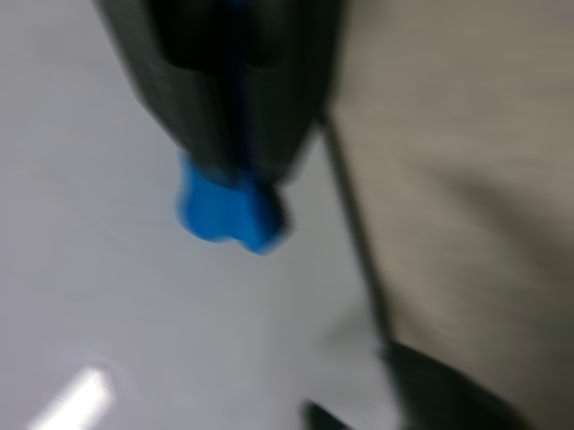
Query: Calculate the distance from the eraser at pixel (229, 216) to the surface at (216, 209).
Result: 0.005 meters
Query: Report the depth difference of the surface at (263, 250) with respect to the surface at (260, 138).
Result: 0.039 meters
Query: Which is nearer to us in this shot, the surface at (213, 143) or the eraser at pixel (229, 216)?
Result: The surface at (213, 143)
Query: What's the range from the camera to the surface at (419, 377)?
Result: 0.094 meters
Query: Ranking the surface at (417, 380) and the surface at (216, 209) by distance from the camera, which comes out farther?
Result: The surface at (216, 209)
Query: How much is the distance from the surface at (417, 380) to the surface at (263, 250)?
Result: 0.056 meters
